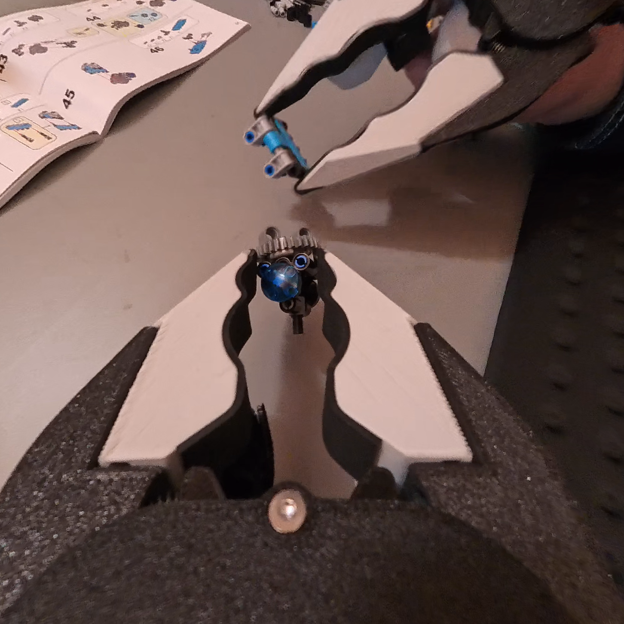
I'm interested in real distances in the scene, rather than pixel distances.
how far between the spot at (614,133) and the spot at (136,412)
Reply in plain English. Answer: The distance separating the spot at (614,133) and the spot at (136,412) is roughly 0.316 metres.
Please verify whether the lens is less than 0.2 metres from the spot at (447,94). Answer: yes
distance from camera to the spot at (614,133)? Reply in plain English. Answer: The spot at (614,133) appears at a camera distance of 0.232 metres.
Along the viewing direction, how far away is the spot at (136,412)? Reply in plain English. Answer: The distance between the lens and the spot at (136,412) is 0.070 metres.
The spot at (423,591) closer than the spot at (554,24)? Answer: yes
what depth is the spot at (556,333) at
Reply in plain English. Answer: Measured from the camera, the spot at (556,333) is 0.186 metres away.
the depth at the spot at (374,543)? Reply in plain English. Answer: In camera coordinates, the spot at (374,543) has a depth of 0.051 metres.
